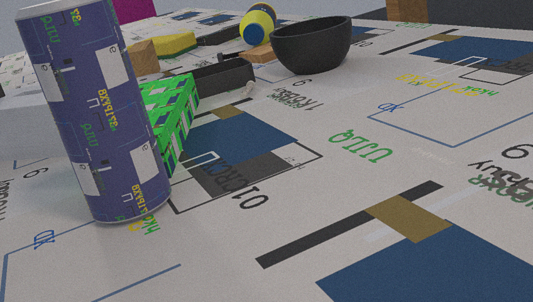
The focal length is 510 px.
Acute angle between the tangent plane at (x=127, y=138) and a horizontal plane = 90°
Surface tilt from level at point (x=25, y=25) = 90°
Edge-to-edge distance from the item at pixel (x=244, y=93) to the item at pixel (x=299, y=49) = 38 mm
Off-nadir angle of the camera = 68°
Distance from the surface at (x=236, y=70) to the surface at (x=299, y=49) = 76 mm
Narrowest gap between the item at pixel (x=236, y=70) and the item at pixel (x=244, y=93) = 17 mm
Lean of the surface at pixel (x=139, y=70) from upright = 0°
